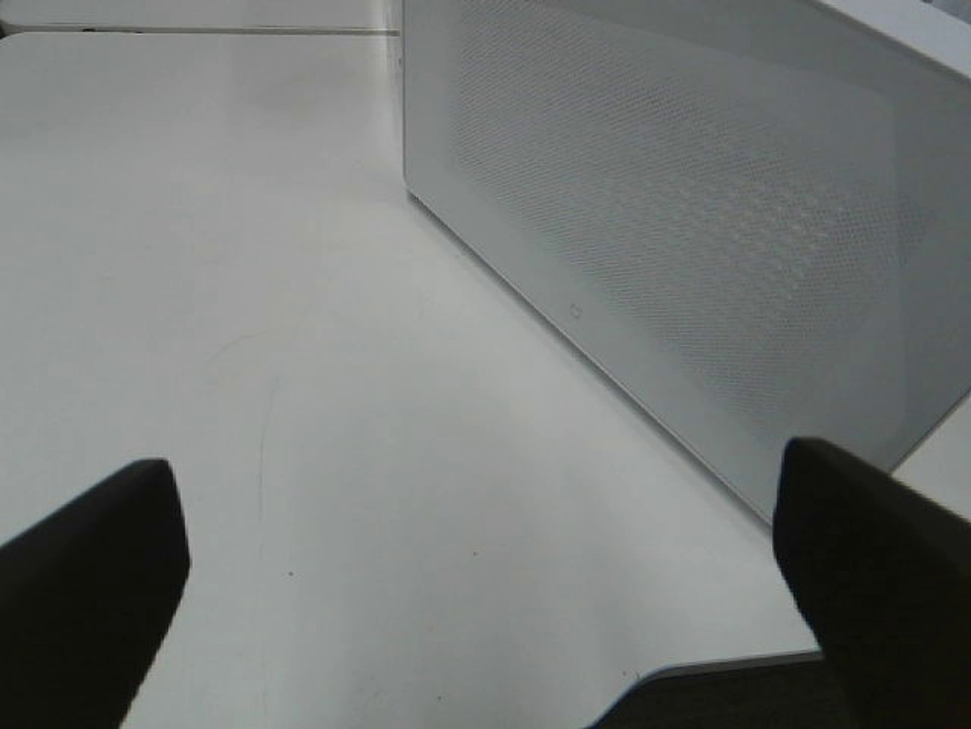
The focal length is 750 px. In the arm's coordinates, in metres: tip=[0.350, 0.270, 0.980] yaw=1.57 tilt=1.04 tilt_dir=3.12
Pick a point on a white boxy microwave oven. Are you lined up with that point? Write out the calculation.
White boxy microwave oven: at (719, 189)
Where the gripper would land if lowered straight down: below the picture
Error right in the picture ≈ 0.104 m
Error up in the picture ≈ 0.190 m
Picture right, in the arm's axes = (cos(yaw), sin(yaw)) = (cos(1.57), sin(1.57)) = (0.001, 1.000)
Picture up, in the arm's axes = (-sin(yaw), cos(yaw)) = (-1.000, 0.001)
Move = error right × picture right + error up × picture up = 0.104 × (0.001, 1.000) + 0.190 × (-1.000, 0.001) = (-0.190, 0.104) m
New position = tip + move = (0.350, 0.270) + (-0.190, 0.104) = (0.160, 0.374) m
Length of the move = √((-0.190)² + 0.104²) = 0.217 m
Lined up (within 0.02 m)? 0.217 ≥ 0.02, so no
